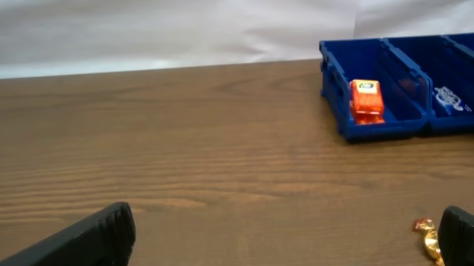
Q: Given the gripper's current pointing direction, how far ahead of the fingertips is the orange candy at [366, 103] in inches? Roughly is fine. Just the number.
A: 12
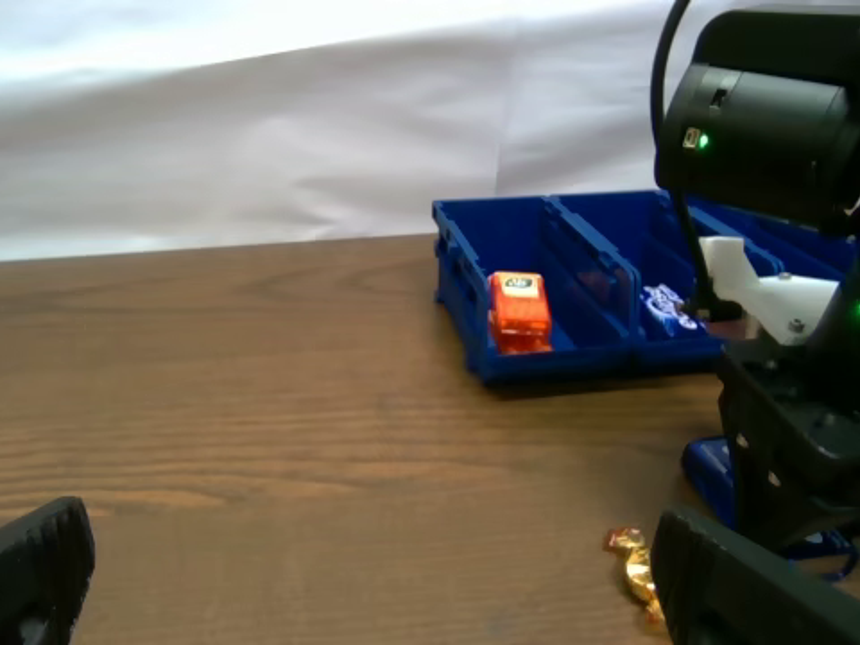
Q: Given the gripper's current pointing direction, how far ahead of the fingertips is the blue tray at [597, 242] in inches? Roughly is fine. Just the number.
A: 13
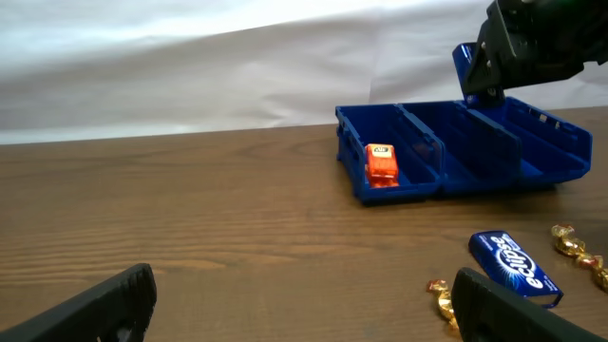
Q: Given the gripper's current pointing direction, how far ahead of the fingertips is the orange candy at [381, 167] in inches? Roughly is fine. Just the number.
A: 12
